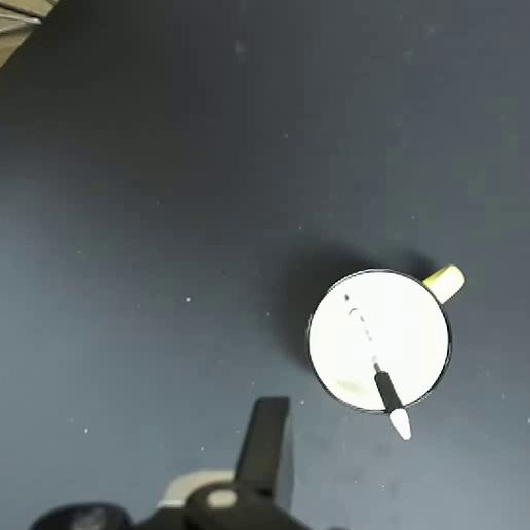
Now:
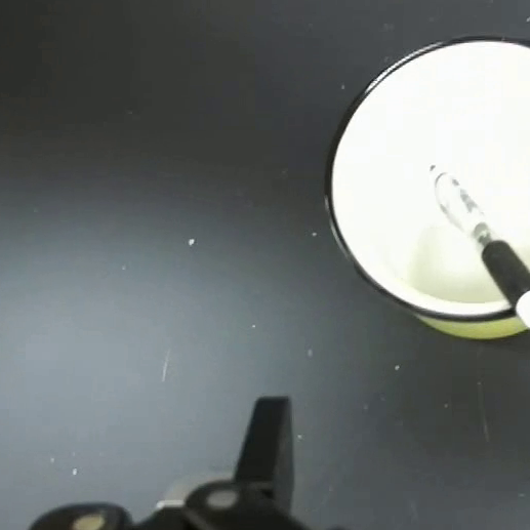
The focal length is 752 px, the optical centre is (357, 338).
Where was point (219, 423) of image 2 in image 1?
[189, 415]
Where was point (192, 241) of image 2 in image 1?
[188, 299]
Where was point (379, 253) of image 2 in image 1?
[326, 367]
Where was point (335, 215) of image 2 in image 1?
[309, 345]
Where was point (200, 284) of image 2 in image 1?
[189, 328]
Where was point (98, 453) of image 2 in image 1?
[105, 421]
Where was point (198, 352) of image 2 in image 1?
[182, 370]
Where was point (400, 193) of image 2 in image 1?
[340, 336]
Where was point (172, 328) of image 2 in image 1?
[167, 352]
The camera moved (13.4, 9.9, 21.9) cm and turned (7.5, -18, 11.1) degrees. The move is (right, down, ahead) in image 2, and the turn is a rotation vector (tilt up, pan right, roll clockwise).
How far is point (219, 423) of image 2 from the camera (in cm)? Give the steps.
Same point in image 1: (189, 415)
Lens distortion: small
With the camera's turn undone = (189, 415) rotated by (-7.5, 18, -11.1) degrees = (454, 523)
Parallax in x = 454 - 219 = 235 px
Pixels from centre = 454 - 357 = 97 px
Depth = (focal length · move right - pixels from centre · move ahead) / parallax = (752 · 13.4 - 97 · 21.9) / 235 = (10076.8 - 2124.3) / 235 = 7952.5 / 235 = 33.8 cm
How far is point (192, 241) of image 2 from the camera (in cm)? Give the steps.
Same point in image 1: (188, 299)
Lens distortion: small
With the camera's turn undone = (188, 299) rotated by (-7.5, 18, -11.1) degrees = (431, 408)
Parallax in x = 431 - 192 = 239 px
Pixels from centre = 431 - 357 = 74 px
Depth = (focal length · move right - pixels from centre · move ahead) / parallax = (752 · 13.4 - 74 · 21.9) / 239 = (10076.8 - 1620.6) / 239 = 8456.2 / 239 = 35.4 cm
